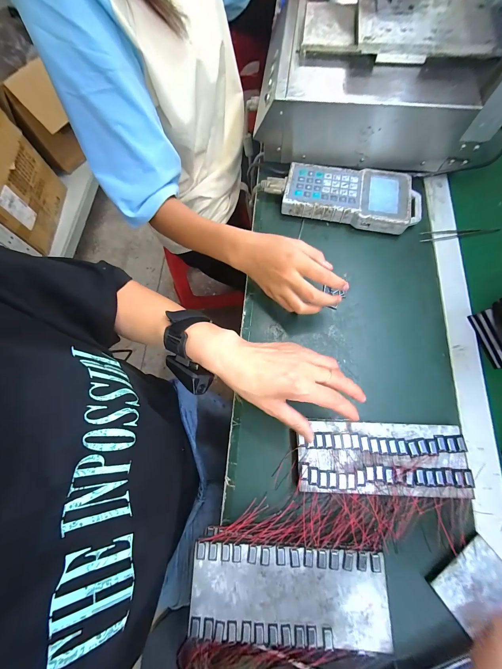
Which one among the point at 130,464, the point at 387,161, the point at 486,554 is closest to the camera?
the point at 130,464

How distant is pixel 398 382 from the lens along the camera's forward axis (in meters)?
0.360

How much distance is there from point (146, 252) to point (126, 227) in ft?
0.539

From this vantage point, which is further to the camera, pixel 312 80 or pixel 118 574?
pixel 312 80

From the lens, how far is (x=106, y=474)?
236 millimetres

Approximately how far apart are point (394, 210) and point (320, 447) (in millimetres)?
381

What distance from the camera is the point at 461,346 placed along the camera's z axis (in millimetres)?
373

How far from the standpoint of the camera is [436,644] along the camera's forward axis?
267 mm

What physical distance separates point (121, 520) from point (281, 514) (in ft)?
0.583

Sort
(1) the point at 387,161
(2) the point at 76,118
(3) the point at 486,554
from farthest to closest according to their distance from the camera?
(1) the point at 387,161, (2) the point at 76,118, (3) the point at 486,554

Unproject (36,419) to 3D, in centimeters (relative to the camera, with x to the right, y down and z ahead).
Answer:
(-16.0, 6.3, 19.3)

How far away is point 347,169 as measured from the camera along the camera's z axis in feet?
1.467

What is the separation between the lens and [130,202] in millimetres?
438

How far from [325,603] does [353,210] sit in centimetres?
50.6

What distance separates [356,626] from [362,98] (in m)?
0.654

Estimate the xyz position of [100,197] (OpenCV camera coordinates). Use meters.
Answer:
(-0.733, -0.669, 1.265)

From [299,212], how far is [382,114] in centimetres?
17.3

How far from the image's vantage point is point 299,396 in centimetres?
26.3

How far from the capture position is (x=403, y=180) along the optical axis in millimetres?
433

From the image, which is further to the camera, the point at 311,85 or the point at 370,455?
the point at 311,85

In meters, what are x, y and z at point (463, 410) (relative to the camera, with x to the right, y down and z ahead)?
(0.286, 0.102, 0.348)

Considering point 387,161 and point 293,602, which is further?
point 387,161

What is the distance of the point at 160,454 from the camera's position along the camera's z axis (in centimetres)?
32.3
